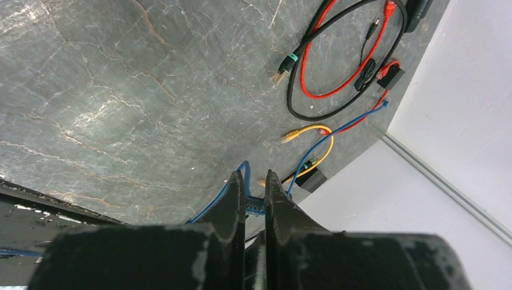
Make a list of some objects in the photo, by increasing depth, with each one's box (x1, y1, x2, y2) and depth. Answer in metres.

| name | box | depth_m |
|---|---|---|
| black power cable | [354, 58, 377, 91] | 0.481 |
| black power adapter | [377, 65, 405, 90] | 0.540 |
| black power adapter | [295, 168, 327, 193] | 0.697 |

